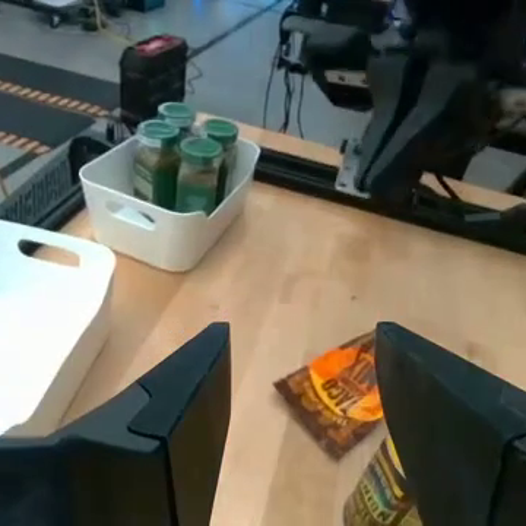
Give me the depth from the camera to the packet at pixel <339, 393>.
41.0 centimetres, roughly.
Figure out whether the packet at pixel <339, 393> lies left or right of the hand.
The packet at pixel <339, 393>? right.
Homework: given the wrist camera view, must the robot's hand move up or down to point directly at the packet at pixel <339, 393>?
Down, in the camera frame.
